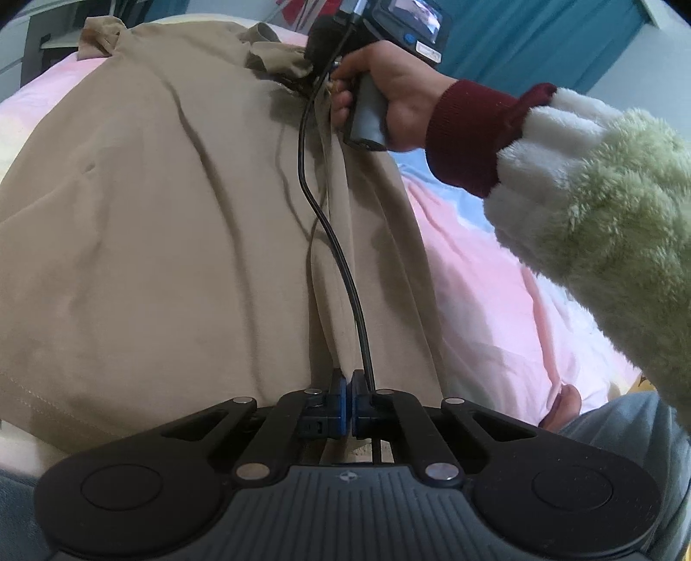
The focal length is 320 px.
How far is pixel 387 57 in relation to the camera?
202mm

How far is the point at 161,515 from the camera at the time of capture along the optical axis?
0.141 ft

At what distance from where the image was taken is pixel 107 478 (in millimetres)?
48

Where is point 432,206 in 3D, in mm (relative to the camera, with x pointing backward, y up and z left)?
(-408, 134, -116)

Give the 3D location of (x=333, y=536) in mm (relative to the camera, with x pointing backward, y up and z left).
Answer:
(-44, -38, 2)

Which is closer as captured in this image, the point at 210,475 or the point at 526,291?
the point at 210,475

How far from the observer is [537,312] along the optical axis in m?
0.401

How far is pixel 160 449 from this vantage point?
6.2 centimetres

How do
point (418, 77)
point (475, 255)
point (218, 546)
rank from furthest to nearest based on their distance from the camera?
point (475, 255)
point (418, 77)
point (218, 546)

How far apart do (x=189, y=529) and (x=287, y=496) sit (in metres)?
0.020

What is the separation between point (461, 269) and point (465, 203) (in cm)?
19.3

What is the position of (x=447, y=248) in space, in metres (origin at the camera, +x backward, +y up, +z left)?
(-0.369, 0.070, -0.120)

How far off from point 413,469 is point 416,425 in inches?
0.77

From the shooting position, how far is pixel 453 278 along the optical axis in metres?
0.341

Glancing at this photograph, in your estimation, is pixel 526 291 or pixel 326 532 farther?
pixel 526 291

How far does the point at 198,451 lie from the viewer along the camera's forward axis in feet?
0.212

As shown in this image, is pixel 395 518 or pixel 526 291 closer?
pixel 395 518

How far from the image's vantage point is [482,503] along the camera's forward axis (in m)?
0.049

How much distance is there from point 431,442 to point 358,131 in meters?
0.227

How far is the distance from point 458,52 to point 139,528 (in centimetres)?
212.5

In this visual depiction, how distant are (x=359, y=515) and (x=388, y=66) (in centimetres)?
27.8

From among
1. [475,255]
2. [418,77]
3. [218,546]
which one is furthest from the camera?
[475,255]

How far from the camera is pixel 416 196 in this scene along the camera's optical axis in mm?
401
